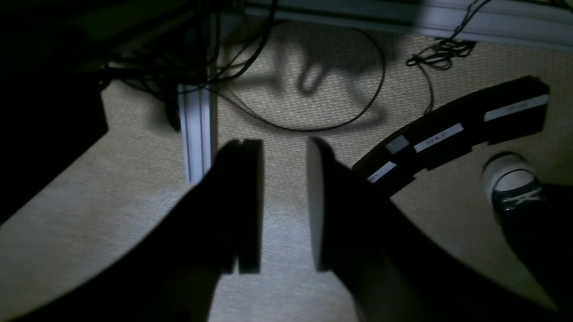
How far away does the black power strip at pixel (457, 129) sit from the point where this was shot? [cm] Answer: About 61.5 cm.
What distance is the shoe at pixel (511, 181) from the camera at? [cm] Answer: Looks like 71.4 cm.
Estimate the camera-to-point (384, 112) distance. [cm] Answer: Approximately 71.7 cm.
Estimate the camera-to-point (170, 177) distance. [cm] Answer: Point (170, 177) sits about 80.5 cm away.
